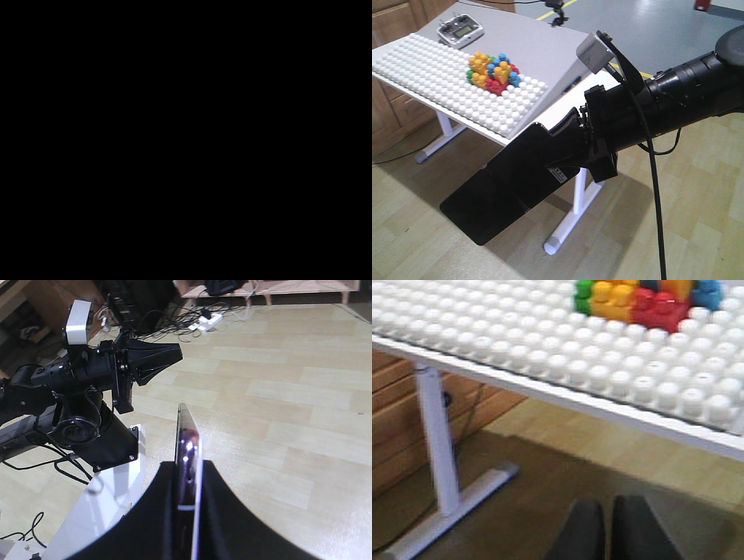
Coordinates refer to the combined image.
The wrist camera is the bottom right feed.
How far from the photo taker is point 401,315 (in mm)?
947

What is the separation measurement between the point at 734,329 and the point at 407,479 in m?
1.224

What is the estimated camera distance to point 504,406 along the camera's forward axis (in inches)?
80.59

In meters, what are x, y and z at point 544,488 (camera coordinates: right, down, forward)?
(-0.036, 0.181, 1.715)

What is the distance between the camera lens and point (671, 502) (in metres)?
1.628

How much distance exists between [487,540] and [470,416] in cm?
49.0

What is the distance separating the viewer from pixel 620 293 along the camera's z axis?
0.815 meters

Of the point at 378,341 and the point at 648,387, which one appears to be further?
the point at 378,341

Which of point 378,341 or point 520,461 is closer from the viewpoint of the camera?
point 378,341

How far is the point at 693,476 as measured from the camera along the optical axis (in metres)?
1.714

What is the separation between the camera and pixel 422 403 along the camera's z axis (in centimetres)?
144.1

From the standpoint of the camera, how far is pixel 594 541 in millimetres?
99

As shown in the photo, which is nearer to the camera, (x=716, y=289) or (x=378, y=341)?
(x=716, y=289)

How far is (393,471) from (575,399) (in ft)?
3.582

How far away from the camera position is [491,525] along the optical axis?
5.263 ft

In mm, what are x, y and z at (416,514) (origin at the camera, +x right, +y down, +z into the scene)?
(-353, 235, 1659)

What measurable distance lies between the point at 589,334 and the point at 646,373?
0.117 metres
